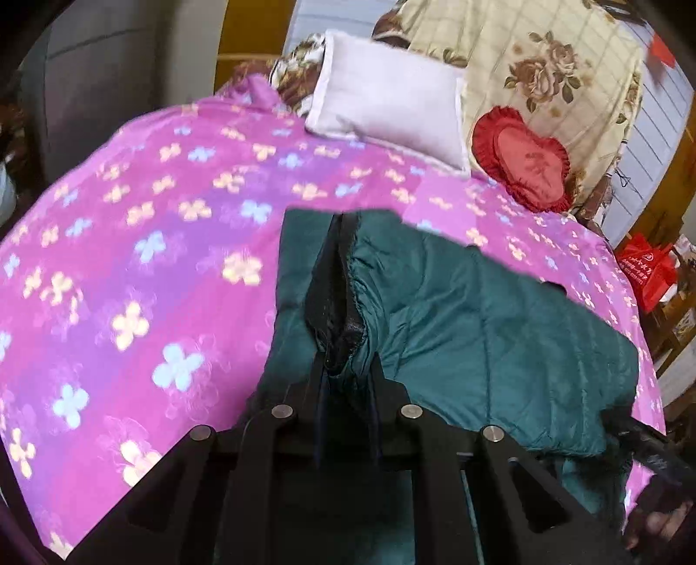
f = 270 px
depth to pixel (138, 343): 15.4 centimeters.
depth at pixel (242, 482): 4.7 centimeters.
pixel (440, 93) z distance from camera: 51.9 centimeters.
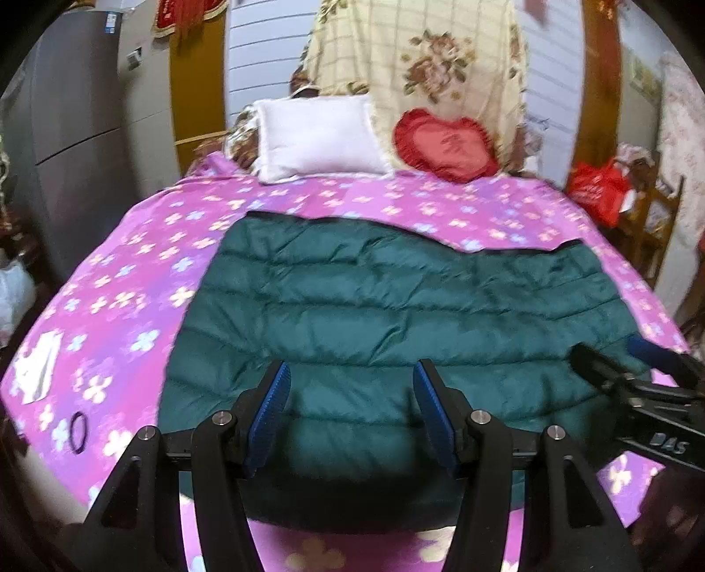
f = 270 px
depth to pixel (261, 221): 23.8 centimeters.
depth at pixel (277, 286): 20.4 centimeters.
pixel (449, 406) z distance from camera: 8.2 centimeters.
